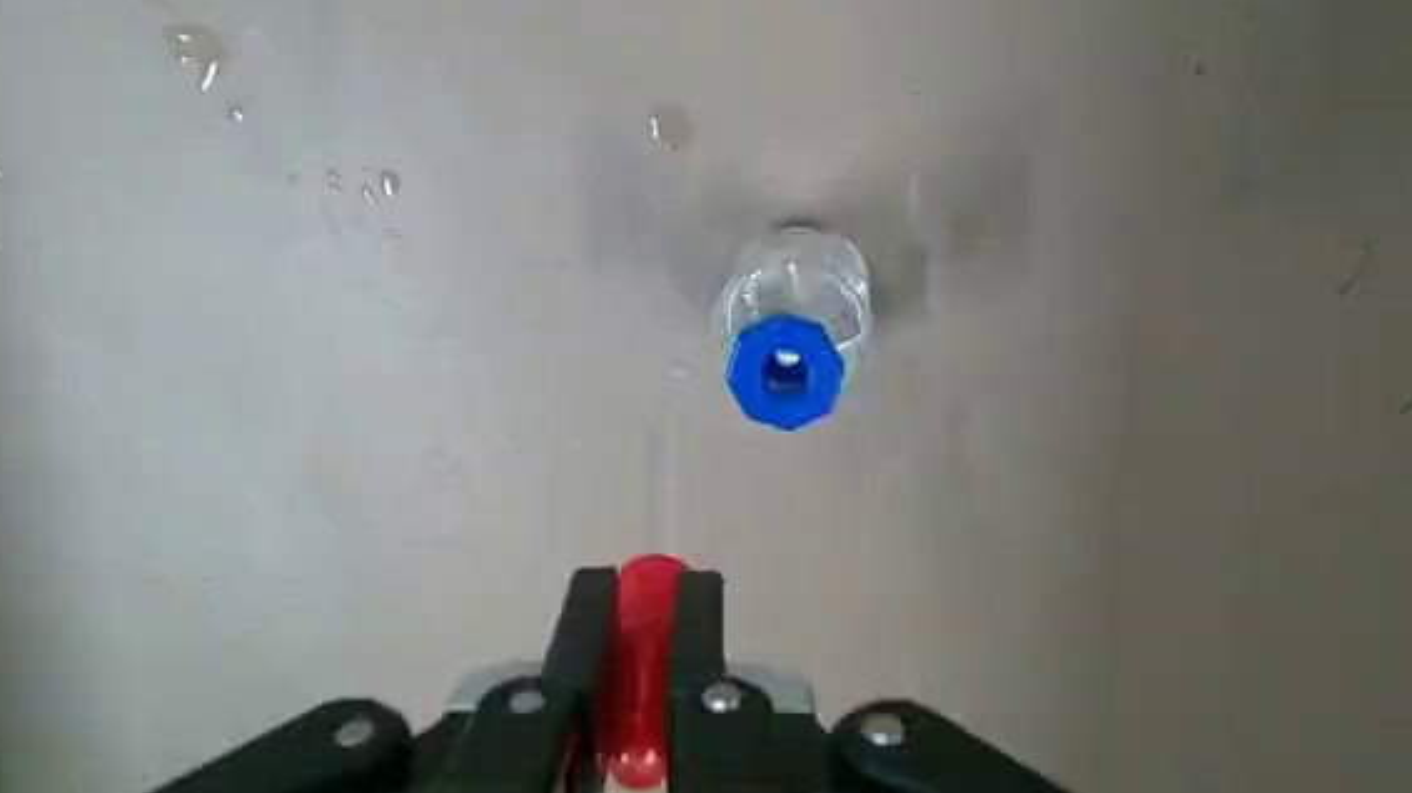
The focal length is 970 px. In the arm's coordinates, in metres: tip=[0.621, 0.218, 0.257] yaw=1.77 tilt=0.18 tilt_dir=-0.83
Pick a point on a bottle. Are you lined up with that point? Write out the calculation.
Bottle: pixel (782, 335)
Going straight down, the gripper lands at: (752, 359)
Error right in the image ≈ 0.010 m
Error up in the image ≈ 0.007 m
Image right, in the arm's axes = (cos(yaw), sin(yaw)) = (cos(1.77), sin(1.77)) = (-0.198, 0.980)
Image up, in the arm's axes = (-sin(yaw), cos(yaw)) = (-0.980, -0.198)
Move = error right × image right + error up × image up = 0.010 × (-0.198, 0.980) + 0.007 × (-0.980, -0.198) = (-0.009, 0.008) m
Goal = tip + move = (0.621, 0.218) + (-0.009, 0.008) = (0.612, 0.226) m
Length of the move = √((-0.009)² + 0.008²) = 0.012 m
Lined up (within 0.02 m)? 0.012 < 0.02, so yes
